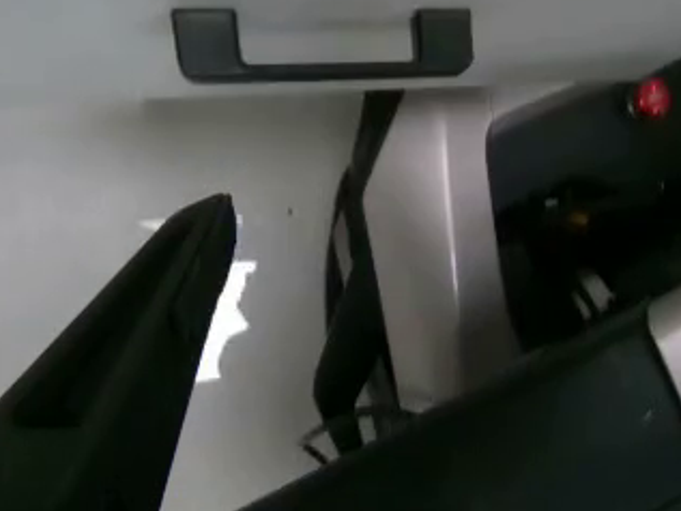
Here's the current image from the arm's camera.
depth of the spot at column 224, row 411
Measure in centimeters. 71.9 cm.
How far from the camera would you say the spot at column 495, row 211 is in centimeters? 48.8 cm.
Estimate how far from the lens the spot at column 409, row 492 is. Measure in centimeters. 23.6 cm.
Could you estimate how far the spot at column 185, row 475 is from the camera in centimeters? 73.5 cm.
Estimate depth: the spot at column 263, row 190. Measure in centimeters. 71.2 cm.
